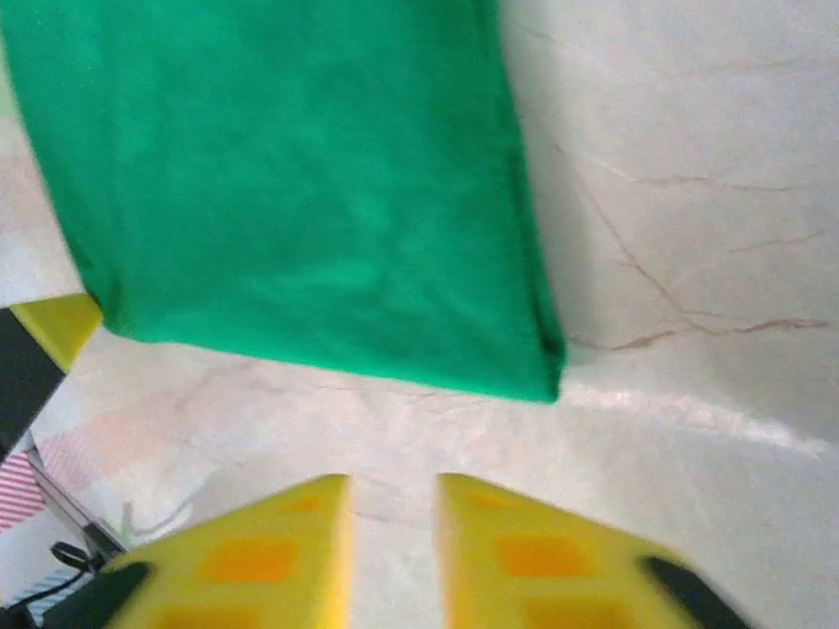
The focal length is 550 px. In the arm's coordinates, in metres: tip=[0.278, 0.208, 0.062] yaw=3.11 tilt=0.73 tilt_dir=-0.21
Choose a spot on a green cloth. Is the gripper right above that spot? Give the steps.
Green cloth: pixel (276, 142)
Where the gripper would land: (521, 399)
Offset right in the picture ≈ -0.075 m
Offset up in the picture ≈ 0.055 m
Picture right, in the arm's axes = (cos(yaw), sin(yaw)) = (cos(3.11), sin(3.11)) = (-1.000, 0.032)
Picture up, in the arm's axes = (-sin(yaw), cos(yaw)) = (-0.032, -1.000)
Move = offset right * picture right + offset up * picture up = -0.075 * (-1.000, 0.032) + 0.055 * (-0.032, -1.000) = (0.073, -0.057) m
Target = tip + move = (0.278, 0.208) + (0.073, -0.057) = (0.351, 0.151) m
Distance to move = sqrt(0.073^2 + (-0.057)^2) = 0.093 m
Lined up (within 0.02 m)? 0.093 >= 0.02, so no
